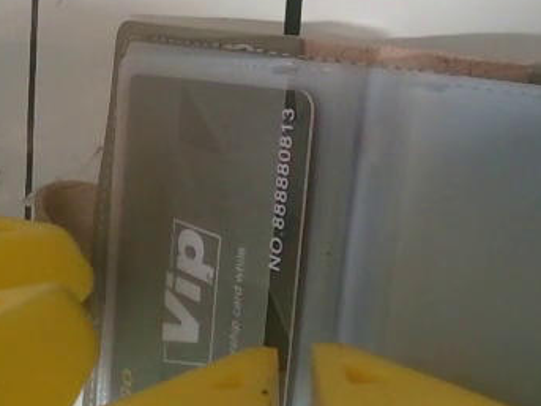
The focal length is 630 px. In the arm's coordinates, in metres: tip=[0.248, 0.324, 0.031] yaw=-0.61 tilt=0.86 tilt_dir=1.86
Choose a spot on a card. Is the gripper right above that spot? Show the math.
Card: at (212, 171)
Spot straight below the gripper: (370, 347)
Offset right in the image ≈ -0.028 m
Offset up in the image ≈ 0.032 m
Image right, in the arm's axes = (cos(yaw), sin(yaw)) = (cos(-0.61), sin(-0.61)) = (0.820, -0.573)
Image up, in the arm's axes = (-sin(yaw), cos(yaw)) = (0.573, 0.820)
Move = offset right · image right + offset up · image up = -0.028 · (0.820, -0.573) + 0.032 · (0.573, 0.820) = (-0.005, 0.042) m
Goal = tip + move = (0.248, 0.324) + (-0.005, 0.042) = (0.243, 0.366) m
Distance to move = √((-0.005)² + 0.042²) = 0.042 m
Lined up (within 0.02 m)? 0.042 ≥ 0.02, so no
